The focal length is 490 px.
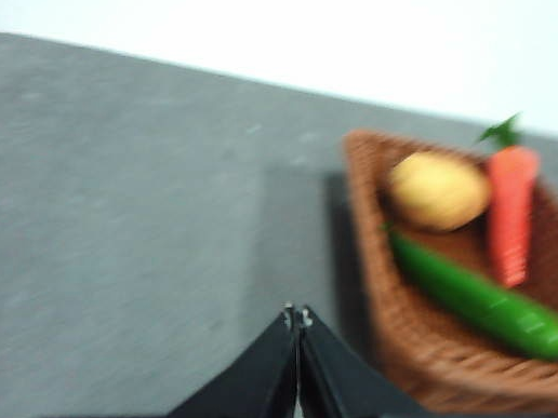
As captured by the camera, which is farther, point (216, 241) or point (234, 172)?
point (234, 172)

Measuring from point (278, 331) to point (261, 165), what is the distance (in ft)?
1.278

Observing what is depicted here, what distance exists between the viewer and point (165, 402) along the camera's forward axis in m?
0.244

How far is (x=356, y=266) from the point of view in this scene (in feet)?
1.237

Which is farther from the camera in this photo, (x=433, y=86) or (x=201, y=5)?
(x=433, y=86)

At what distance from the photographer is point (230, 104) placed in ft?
2.065

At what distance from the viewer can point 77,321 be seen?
0.909 feet

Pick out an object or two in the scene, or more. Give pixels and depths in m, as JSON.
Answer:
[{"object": "yellow-brown potato", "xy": [440, 190], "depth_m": 0.392}, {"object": "pepper", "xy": [481, 299], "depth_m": 0.311}, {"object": "red-orange carrot", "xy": [512, 212], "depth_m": 0.405}]

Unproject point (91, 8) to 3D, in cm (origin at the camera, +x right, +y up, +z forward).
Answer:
(-24.9, 26.7, 67.4)

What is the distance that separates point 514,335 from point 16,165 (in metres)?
0.385

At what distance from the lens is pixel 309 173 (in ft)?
1.652

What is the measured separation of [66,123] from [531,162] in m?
0.436

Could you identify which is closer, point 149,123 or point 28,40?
point 149,123

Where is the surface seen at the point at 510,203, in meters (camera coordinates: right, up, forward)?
(0.196, 0.005, 0.411)

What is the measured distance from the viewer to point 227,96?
0.652 meters

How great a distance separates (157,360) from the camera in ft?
0.869

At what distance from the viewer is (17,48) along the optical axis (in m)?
0.641

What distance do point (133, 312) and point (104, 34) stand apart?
0.525m
